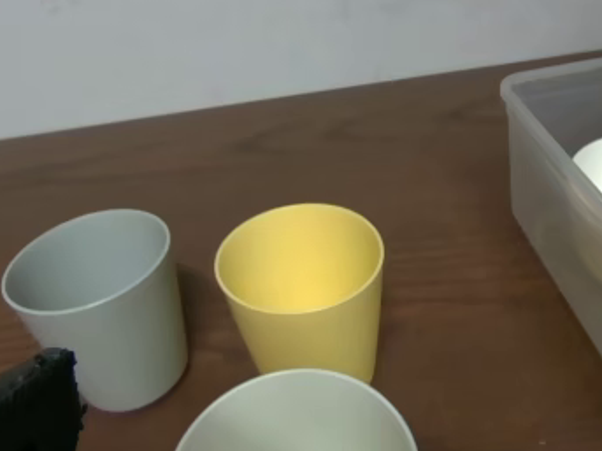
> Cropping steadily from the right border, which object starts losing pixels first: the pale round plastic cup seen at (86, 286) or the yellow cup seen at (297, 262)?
the yellow cup
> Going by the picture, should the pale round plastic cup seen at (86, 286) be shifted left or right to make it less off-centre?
right
